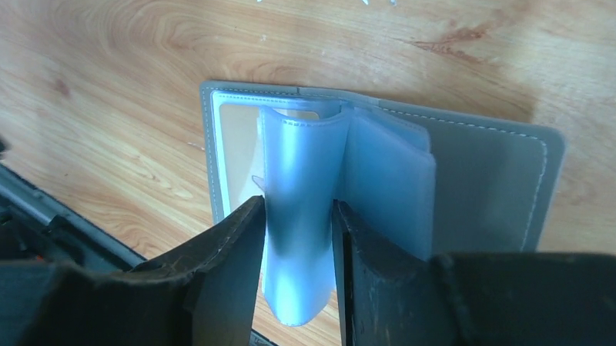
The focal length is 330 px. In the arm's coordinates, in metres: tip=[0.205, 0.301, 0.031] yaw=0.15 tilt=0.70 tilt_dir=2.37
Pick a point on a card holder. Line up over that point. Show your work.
Card holder: pixel (471, 191)
Going straight down, the gripper lands at: (297, 204)
Offset right in the picture ~ 0.069 m
Offset up in the picture ~ 0.014 m
Picture right, in the arm's axes = (cos(yaw), sin(yaw)) = (cos(0.15), sin(0.15)) = (0.989, 0.149)
Picture up, in the arm's axes = (-sin(yaw), cos(yaw)) = (-0.149, 0.989)
Move = offset right * picture right + offset up * picture up = 0.069 * (0.989, 0.149) + 0.014 * (-0.149, 0.989) = (0.066, 0.024) m
New position = tip + move = (0.205, 0.301) + (0.066, 0.024) = (0.271, 0.325) m
Length of the move = sqrt(0.066**2 + 0.024**2) = 0.070 m
Lined up before moving (within 0.02 m)? 0.070 >= 0.02, so no
